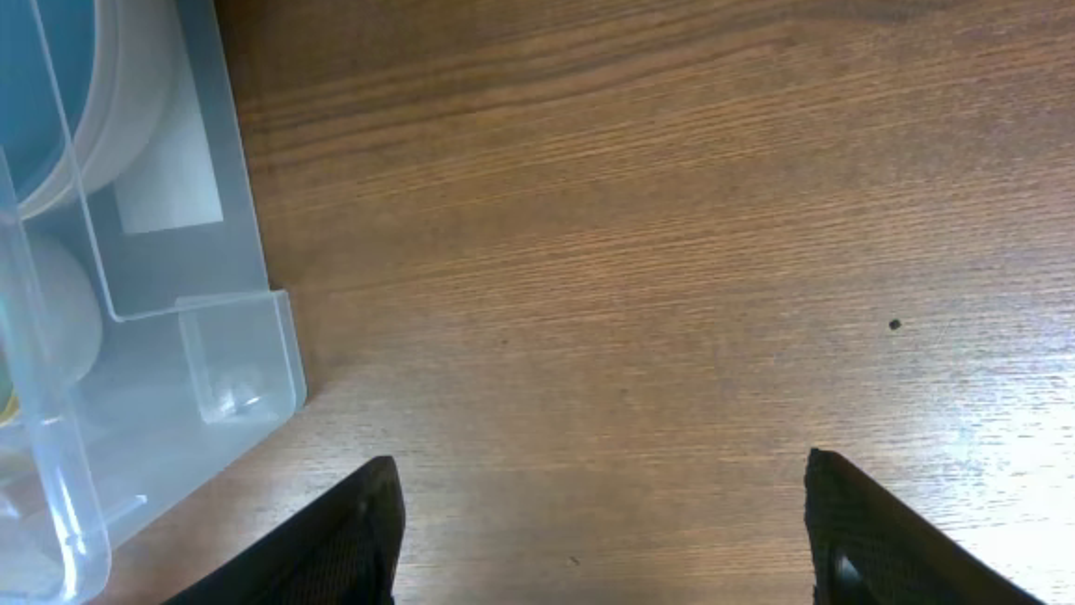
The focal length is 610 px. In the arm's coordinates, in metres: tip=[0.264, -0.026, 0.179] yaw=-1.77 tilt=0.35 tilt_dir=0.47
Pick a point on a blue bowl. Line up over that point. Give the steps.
Blue bowl: pixel (30, 151)
Where the gripper would land: (683, 282)
Error right in the picture ≈ -0.284 m
Error up in the picture ≈ 0.057 m
Picture right, in the arm's axes = (cos(yaw), sin(yaw)) = (cos(-1.77), sin(-1.77)) = (-0.198, -0.980)
Picture up, in the arm's axes = (-sin(yaw), cos(yaw)) = (0.980, -0.198)
Move = error right × picture right + error up × picture up = -0.284 × (-0.198, -0.980) + 0.057 × (0.980, -0.198) = (0.112, 0.267) m
New position = tip + move = (0.264, -0.026) + (0.112, 0.267) = (0.376, 0.241) m
Distance to move = √(0.112² + 0.267²) = 0.290 m
Lined up to begin with (within 0.02 m)? 0.290 ≥ 0.02, so no
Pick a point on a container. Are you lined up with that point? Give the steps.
Container: pixel (151, 362)
Where the gripper would land: (683, 282)
Error right in the picture ≈ -0.262 m
Error up in the picture ≈ -0.047 m
Picture right, in the arm's axes = (cos(yaw), sin(yaw)) = (cos(-1.77), sin(-1.77)) = (-0.198, -0.980)
Picture up, in the arm's axes = (-sin(yaw), cos(yaw)) = (0.980, -0.198)
Move = error right × picture right + error up × picture up = -0.262 × (-0.198, -0.980) + (-0.047) × (0.980, -0.198) = (0.006, 0.266) m
New position = tip + move = (0.264, -0.026) + (0.006, 0.266) = (0.270, 0.240) m
Distance to move = √(0.006² + 0.266²) = 0.266 m
Lined up (within 0.02 m)? 0.266 ≥ 0.02, so no
